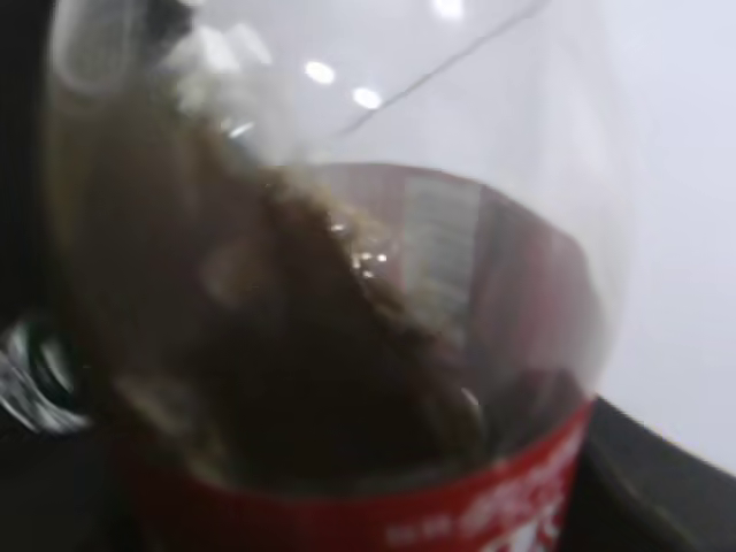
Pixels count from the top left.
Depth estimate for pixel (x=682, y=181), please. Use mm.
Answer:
307
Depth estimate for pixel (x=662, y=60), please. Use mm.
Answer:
318
